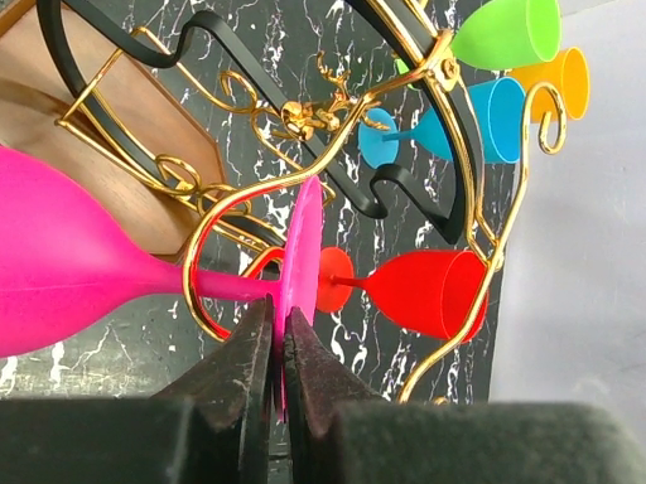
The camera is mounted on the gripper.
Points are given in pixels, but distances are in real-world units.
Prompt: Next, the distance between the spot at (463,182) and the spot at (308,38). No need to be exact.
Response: 363 millimeters

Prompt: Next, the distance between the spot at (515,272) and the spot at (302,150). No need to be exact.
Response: 507 millimeters

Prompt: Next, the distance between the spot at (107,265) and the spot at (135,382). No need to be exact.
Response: 294 millimeters

